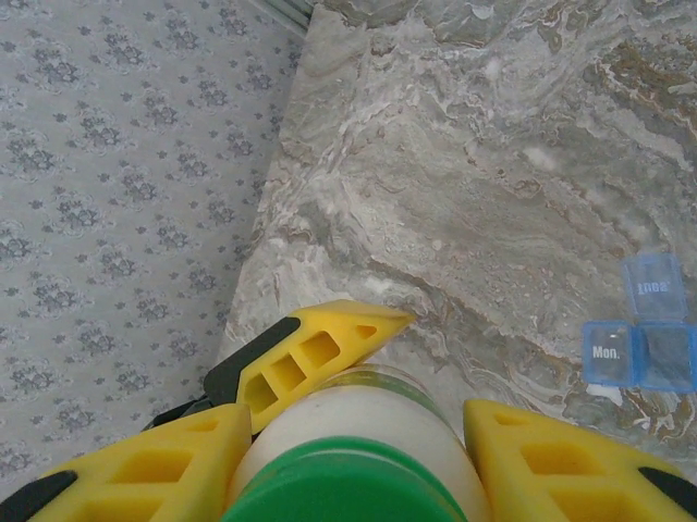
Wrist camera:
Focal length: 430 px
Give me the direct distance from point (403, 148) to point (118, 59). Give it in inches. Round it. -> about 16 in
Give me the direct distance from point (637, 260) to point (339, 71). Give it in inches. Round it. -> about 18 in
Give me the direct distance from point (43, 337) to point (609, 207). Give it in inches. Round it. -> about 26 in
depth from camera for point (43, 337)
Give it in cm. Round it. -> about 57 cm
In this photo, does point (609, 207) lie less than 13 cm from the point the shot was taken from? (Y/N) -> N
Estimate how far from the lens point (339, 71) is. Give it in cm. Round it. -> about 58 cm
